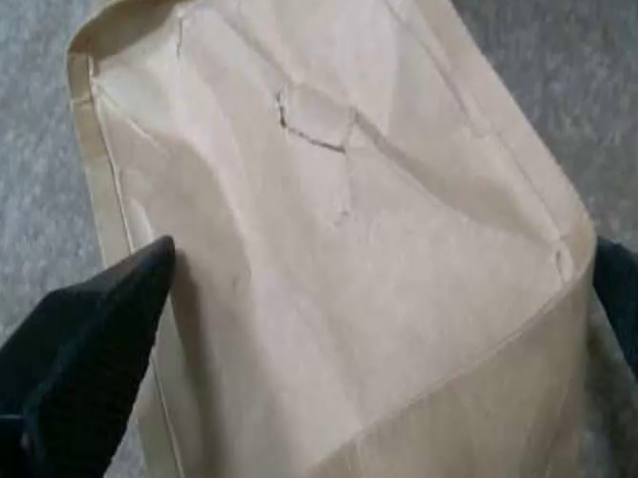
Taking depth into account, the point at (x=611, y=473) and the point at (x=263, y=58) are 5 inches apart.
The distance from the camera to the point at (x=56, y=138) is 8 inches.
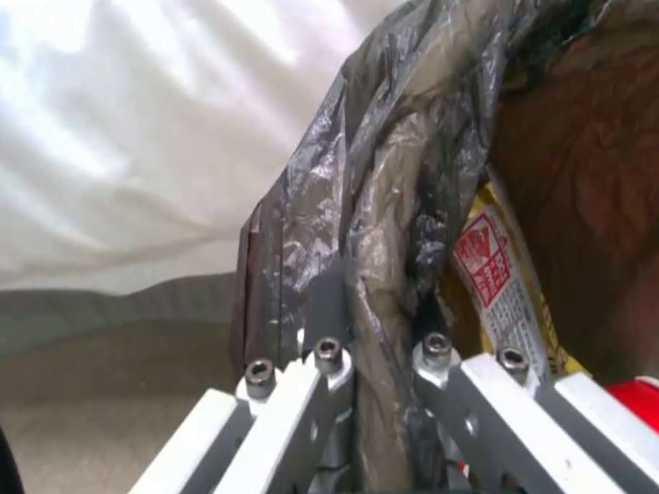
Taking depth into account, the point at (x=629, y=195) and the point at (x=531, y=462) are 7 inches apart.
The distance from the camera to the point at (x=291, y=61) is 9 inches.
